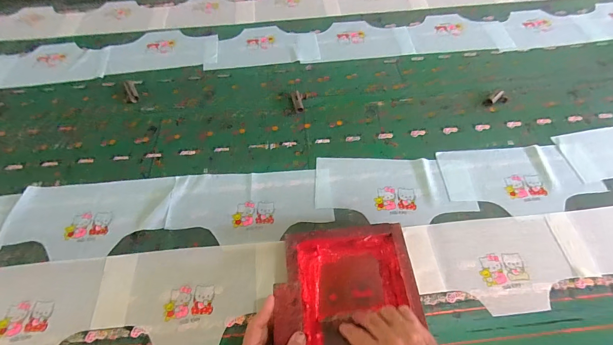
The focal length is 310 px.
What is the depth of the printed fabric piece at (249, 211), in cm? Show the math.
Endpoints: (165, 220), (334, 212)
Real span ≈ 34.2 cm
Span in the image = √((334 - 165)² + (220 - 212)²) = 169 px
Distance from the camera = focal length · real span / span in the image = 310 · 34.2 / 169 = 62.7 cm
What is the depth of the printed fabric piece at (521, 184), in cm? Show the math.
Endpoints: (447, 192), (603, 181)
Real span ≈ 32.7 cm
Span in the image = √((603 - 447)² + (192 - 181)²) = 156 px
Distance from the camera = focal length · real span / span in the image = 310 · 32.7 / 156 = 65.0 cm
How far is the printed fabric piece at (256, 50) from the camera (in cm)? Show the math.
Endpoints: (203, 64), (297, 54)
Real span ≈ 27.4 cm
Span in the image = √((297 - 203)² + (64 - 54)²) = 95 px
Distance from the camera = focal length · real span / span in the image = 310 · 27.4 / 95 = 89.4 cm
